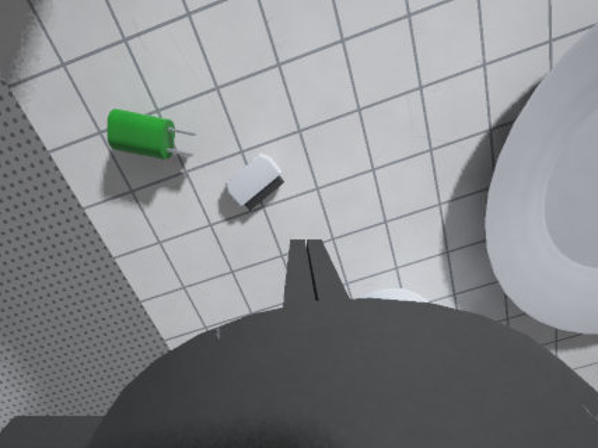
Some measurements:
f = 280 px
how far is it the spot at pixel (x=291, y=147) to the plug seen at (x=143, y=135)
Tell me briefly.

Around 0.091m.

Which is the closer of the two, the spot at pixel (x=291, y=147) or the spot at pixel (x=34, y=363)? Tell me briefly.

The spot at pixel (x=291, y=147), by the look of it.

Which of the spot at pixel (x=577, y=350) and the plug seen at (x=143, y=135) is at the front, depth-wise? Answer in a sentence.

That would be the plug seen at (x=143, y=135).

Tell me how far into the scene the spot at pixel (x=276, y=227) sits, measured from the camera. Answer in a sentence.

That's 0.207m.

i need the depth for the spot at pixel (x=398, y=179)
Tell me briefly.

Maybe 0.202m.

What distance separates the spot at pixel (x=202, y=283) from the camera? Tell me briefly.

Around 0.217m.

